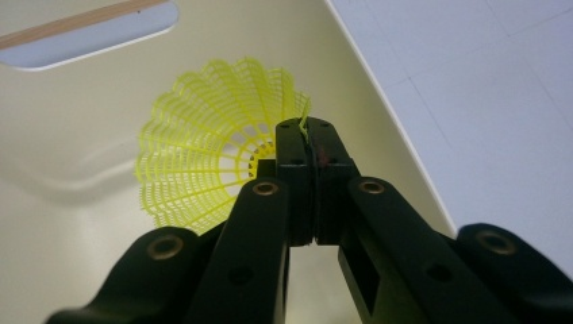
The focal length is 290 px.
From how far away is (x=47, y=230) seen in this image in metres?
0.197

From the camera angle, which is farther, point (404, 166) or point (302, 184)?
point (404, 166)

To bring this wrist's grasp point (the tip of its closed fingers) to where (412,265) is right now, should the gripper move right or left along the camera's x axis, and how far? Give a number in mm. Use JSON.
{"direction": "right", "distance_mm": 19}

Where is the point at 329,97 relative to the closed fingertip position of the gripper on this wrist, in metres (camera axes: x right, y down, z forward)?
(0.032, -0.052, 0.148)

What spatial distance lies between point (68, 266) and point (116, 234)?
0.116 ft

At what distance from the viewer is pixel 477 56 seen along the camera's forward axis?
0.927 ft

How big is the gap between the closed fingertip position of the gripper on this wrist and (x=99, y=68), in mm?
128

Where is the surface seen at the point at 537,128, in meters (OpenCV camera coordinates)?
(0.233, -0.031, 0.270)

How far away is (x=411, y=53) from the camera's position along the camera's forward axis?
10.86 inches

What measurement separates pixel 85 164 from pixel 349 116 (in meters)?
0.211

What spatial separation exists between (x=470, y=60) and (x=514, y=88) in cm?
4.9

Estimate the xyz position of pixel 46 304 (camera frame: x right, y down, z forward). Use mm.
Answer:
(-158, 94, 192)

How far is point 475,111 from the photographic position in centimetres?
26.9

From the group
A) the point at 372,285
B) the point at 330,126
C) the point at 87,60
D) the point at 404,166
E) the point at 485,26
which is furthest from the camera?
the point at 485,26

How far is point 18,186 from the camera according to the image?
0.592 ft

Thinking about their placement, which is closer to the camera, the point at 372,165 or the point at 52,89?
the point at 52,89

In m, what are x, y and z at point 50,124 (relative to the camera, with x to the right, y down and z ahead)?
(-0.145, -0.023, 0.178)

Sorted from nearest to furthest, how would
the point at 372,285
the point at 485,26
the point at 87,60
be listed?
the point at 372,285
the point at 87,60
the point at 485,26

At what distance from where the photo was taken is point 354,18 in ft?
0.913

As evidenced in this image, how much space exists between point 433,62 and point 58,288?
351 millimetres

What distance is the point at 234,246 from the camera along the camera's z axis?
0.197 ft

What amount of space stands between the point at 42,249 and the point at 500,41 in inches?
16.79

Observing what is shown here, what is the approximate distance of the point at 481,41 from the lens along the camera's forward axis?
0.942 ft

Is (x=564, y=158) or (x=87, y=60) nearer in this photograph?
(x=87, y=60)

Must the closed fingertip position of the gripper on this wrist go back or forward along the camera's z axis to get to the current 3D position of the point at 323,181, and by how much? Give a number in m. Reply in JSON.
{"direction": "back", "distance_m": 0.019}

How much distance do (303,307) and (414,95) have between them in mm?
204

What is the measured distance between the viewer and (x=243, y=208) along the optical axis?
2.84 inches
